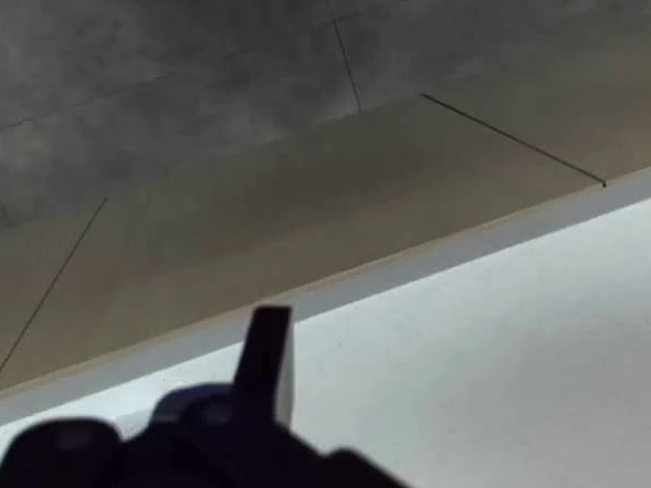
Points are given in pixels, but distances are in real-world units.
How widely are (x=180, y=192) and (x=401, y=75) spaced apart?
0.418 meters

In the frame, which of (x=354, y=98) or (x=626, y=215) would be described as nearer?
(x=626, y=215)

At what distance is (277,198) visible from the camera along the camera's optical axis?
2.911ft

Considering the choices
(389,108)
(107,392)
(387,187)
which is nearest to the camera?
(107,392)

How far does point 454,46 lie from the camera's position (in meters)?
1.293

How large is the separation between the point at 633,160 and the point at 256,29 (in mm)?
801

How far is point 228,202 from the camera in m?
0.951

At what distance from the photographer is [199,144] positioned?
1.312m

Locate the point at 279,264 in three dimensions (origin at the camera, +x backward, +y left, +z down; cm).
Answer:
(-65.3, 3.7, 1.7)

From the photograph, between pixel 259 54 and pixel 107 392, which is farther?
pixel 259 54

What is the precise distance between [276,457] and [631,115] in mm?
681

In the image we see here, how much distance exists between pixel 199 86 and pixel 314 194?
0.518m

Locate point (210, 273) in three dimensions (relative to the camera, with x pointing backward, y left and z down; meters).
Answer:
(-0.693, 0.097, 0.025)

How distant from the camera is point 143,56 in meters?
1.266

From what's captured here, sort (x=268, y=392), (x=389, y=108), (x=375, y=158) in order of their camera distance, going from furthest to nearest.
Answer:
1. (x=389, y=108)
2. (x=375, y=158)
3. (x=268, y=392)

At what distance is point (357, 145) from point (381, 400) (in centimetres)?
55.8

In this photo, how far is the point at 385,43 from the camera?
4.212 feet

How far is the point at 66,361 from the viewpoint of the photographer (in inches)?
23.52

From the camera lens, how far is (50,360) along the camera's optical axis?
61.7cm

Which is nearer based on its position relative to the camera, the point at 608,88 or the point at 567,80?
the point at 608,88

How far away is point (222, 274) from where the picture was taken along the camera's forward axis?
68.1 cm

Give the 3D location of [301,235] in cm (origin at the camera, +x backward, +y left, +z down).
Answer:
(-71.0, 2.1, -0.7)

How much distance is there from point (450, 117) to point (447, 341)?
0.533 meters
